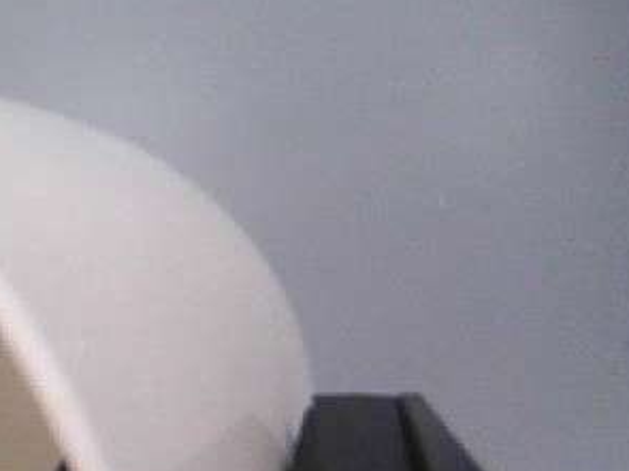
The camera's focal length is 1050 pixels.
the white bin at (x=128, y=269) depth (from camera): 0.10 m
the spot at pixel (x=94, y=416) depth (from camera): 0.08 m
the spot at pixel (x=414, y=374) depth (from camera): 1.12 m
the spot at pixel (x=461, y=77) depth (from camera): 1.48 m
